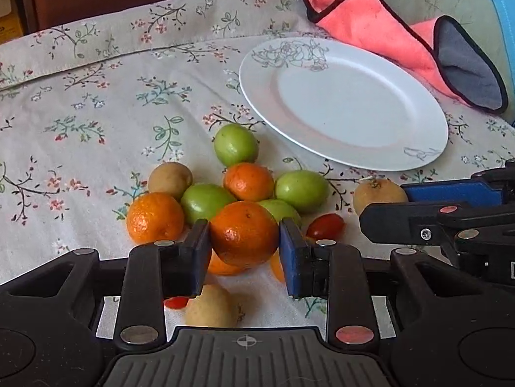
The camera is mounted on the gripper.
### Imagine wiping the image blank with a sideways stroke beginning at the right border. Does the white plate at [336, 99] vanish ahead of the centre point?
Yes

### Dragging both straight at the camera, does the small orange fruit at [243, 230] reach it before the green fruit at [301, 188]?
Yes

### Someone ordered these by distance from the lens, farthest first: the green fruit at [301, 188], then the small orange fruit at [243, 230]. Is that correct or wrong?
Correct

